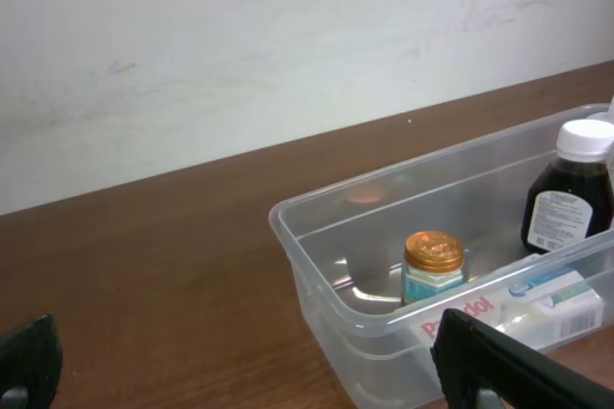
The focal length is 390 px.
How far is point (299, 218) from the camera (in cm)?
29.3
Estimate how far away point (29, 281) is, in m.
0.43
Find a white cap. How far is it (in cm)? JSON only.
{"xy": [587, 134], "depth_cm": 26.6}
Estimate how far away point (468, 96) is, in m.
0.68
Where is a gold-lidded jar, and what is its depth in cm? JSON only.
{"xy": [435, 255], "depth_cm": 27.9}
